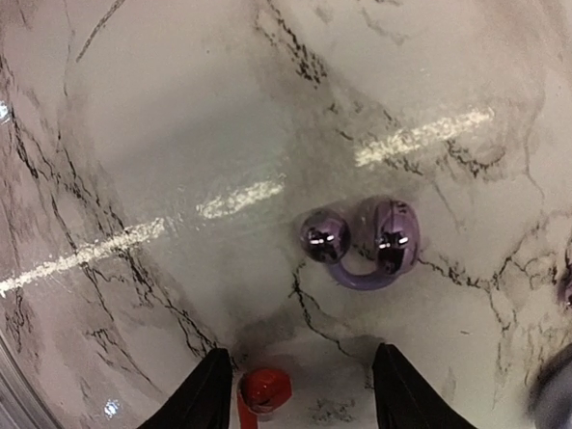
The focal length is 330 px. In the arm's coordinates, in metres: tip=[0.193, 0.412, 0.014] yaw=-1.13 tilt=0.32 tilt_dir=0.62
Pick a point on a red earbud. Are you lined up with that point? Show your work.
Red earbud: at (262, 390)
Spot straight below the gripper: (304, 359)
Error right in the picture ~ -0.012 m
Error up in the picture ~ -0.007 m
Picture right, in the arm's axes = (cos(yaw), sin(yaw)) = (cos(-1.13), sin(-1.13)) = (0.427, -0.904)
Picture up, in the arm's axes = (-sin(yaw), cos(yaw)) = (0.904, 0.427)
Move = error right * picture right + error up * picture up = -0.012 * (0.427, -0.904) + (-0.007) * (0.904, 0.427) = (-0.011, 0.008) m
New position = tip + move = (0.193, 0.412) + (-0.011, 0.008) = (0.182, 0.420) m
Distance to move = sqrt((-0.011)**2 + 0.008**2) = 0.014 m
Lined up (within 0.02 m)? 0.014 < 0.02, so yes
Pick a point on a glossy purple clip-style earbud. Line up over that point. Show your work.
Glossy purple clip-style earbud: at (394, 237)
Spot straight below the gripper: (304, 359)
Error right in the picture ~ 0.021 m
Error up in the picture ~ 0.045 m
Picture right, in the arm's axes = (cos(yaw), sin(yaw)) = (cos(-1.13), sin(-1.13)) = (0.427, -0.904)
Picture up, in the arm's axes = (-sin(yaw), cos(yaw)) = (0.904, 0.427)
Move = error right * picture right + error up * picture up = 0.021 * (0.427, -0.904) + 0.045 * (0.904, 0.427) = (0.050, 0.000) m
New position = tip + move = (0.193, 0.412) + (0.050, 0.000) = (0.243, 0.412) m
Distance to move = sqrt(0.050**2 + 0.000**2) = 0.050 m
Lined up to begin with (within 0.02 m)? 0.050 >= 0.02, so no
